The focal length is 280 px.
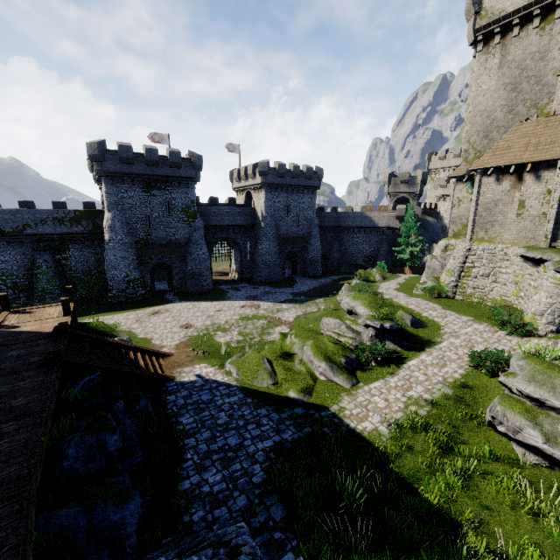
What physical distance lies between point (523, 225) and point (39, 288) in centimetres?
4432

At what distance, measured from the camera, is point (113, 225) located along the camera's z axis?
30641mm

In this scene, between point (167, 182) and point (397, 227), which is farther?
point (397, 227)

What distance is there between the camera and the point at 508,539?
261 inches

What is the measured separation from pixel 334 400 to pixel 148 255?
94.4 feet

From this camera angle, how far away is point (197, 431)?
9.84m

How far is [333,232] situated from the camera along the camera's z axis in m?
50.9

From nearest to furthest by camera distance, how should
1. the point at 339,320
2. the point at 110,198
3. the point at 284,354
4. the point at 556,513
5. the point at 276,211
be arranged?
the point at 556,513, the point at 284,354, the point at 339,320, the point at 110,198, the point at 276,211

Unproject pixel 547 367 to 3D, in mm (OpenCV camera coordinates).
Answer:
(8712, 2866, 9125)

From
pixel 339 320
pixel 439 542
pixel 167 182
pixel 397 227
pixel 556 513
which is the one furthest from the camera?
pixel 397 227

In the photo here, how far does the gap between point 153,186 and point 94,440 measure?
31.5 metres

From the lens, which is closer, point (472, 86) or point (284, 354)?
point (284, 354)

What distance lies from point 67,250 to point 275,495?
116 feet

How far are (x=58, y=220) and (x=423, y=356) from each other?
36833 mm

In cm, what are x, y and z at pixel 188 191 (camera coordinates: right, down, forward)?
(-1136, -1103, 3478)

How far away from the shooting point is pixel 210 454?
891 cm

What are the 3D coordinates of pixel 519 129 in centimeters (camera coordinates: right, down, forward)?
(1751, -1104, 2048)

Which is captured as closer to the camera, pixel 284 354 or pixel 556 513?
pixel 556 513

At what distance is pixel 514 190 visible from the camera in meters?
20.2

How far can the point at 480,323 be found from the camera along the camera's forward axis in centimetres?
1730

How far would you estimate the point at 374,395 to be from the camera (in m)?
11.5

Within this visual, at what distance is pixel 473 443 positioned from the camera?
948 cm

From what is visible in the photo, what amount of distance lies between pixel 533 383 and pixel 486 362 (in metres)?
4.97
